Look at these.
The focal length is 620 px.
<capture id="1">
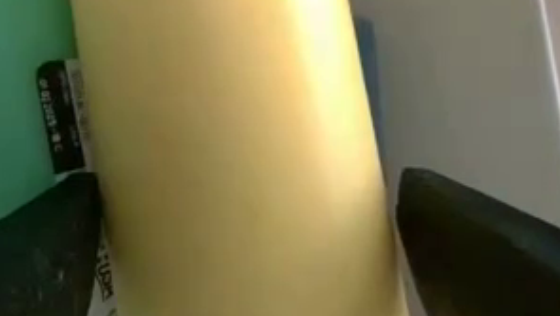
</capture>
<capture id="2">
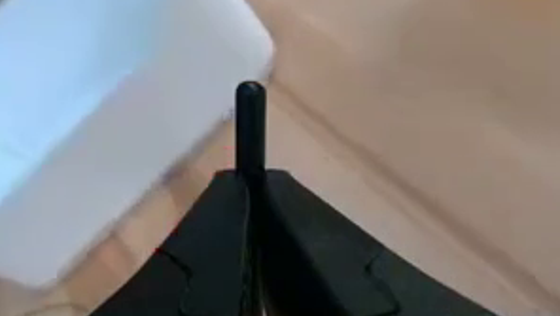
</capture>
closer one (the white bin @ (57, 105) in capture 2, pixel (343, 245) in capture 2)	Pixel (343, 245) in capture 2
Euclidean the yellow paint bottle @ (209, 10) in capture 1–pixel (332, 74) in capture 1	0.02 meters
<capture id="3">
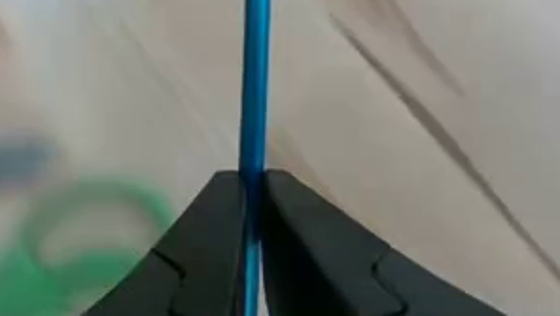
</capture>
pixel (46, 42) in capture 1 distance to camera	0.10 meters
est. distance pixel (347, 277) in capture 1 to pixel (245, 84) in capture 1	0.03 meters
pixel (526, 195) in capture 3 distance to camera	0.18 meters
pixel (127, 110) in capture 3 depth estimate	0.20 meters
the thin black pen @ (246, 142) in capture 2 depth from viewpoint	0.11 meters
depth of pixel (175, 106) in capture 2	0.27 meters
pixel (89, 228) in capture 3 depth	0.20 meters
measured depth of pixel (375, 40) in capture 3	0.19 meters
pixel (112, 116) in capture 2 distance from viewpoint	0.26 meters
